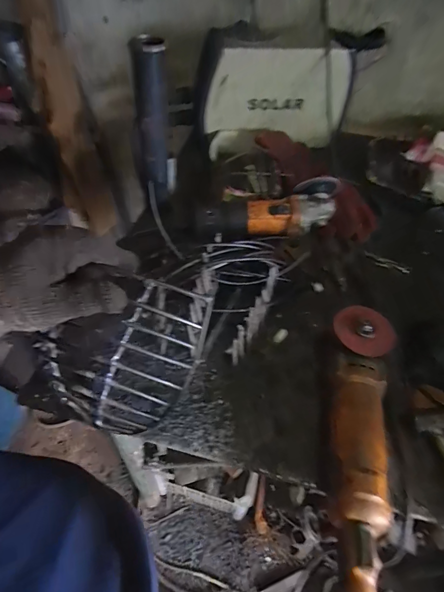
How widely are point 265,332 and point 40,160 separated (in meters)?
1.095

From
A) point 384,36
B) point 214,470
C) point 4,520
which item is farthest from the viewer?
point 214,470

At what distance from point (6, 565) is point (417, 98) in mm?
1124

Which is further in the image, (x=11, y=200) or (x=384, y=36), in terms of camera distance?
(x=11, y=200)

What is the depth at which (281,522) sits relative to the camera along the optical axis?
108.3 centimetres

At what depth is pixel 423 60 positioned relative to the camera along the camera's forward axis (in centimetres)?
83.4

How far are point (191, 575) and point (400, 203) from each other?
117.1 cm

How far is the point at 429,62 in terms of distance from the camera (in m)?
0.836

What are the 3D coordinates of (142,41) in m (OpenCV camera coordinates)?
(-0.111, -0.357, 0.495)

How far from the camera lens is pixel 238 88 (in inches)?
29.77

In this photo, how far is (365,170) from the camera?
797mm

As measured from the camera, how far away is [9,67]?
1056mm

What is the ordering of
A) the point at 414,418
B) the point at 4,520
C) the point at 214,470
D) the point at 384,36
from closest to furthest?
the point at 4,520 → the point at 414,418 → the point at 384,36 → the point at 214,470

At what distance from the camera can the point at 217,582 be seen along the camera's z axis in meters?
1.041

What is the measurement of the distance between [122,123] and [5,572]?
3.774 ft

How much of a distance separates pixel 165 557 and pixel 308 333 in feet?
3.158

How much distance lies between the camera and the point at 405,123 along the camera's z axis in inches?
36.68

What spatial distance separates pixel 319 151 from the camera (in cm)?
87.4

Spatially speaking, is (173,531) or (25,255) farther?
(173,531)

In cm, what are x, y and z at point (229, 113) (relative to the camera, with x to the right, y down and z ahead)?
(1.8, -41.2, 79.8)

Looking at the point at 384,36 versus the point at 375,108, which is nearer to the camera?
the point at 384,36

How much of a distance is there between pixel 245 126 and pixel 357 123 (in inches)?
12.82

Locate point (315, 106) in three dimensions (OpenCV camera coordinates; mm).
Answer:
(211, -429, 798)
